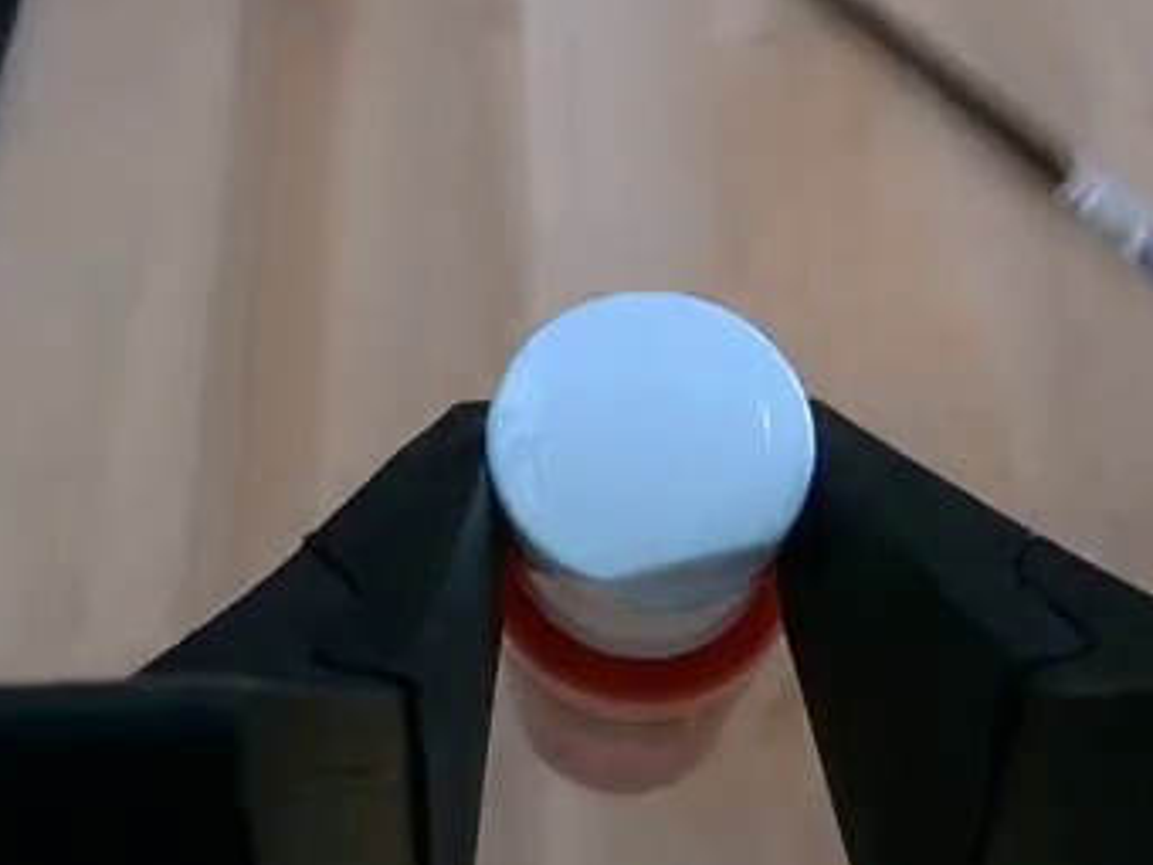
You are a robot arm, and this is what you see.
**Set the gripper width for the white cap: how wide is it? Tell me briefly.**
The estimated width of the white cap is 2.5 cm.

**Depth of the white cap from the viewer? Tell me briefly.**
The estimated depth of the white cap from the camera is 9.0 cm.

